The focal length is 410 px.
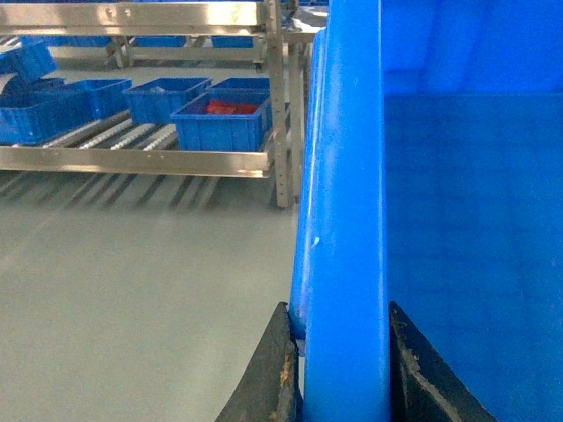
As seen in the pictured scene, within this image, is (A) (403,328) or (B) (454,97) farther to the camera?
(B) (454,97)

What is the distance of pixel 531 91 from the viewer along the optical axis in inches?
11.00

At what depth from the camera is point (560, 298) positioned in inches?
8.72

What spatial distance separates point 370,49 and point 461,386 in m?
0.09

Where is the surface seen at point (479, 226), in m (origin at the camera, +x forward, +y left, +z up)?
(0.245, -0.121, -0.010)

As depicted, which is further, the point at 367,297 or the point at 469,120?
the point at 469,120

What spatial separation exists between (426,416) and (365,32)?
3.88 inches

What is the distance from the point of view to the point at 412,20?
23.9cm

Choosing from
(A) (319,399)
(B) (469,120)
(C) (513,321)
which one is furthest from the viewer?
(B) (469,120)

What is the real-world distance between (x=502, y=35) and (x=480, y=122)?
0.05 m

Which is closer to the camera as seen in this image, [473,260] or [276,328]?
[276,328]

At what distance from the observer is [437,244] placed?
0.24m

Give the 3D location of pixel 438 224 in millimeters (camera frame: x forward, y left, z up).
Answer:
(247, -96, -8)

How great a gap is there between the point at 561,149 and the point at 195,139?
4.931 feet

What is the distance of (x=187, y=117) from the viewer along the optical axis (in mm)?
1598

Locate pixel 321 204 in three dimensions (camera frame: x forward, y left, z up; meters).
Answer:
(0.089, -0.009, 0.001)

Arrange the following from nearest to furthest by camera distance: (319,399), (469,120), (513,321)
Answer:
(319,399), (513,321), (469,120)

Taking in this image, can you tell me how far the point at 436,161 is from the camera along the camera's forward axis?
0.27 m

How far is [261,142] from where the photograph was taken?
5.508 ft

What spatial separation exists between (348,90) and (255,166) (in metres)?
1.54

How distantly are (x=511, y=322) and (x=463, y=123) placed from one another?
135mm

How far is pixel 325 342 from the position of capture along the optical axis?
7.4 centimetres

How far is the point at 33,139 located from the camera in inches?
73.57
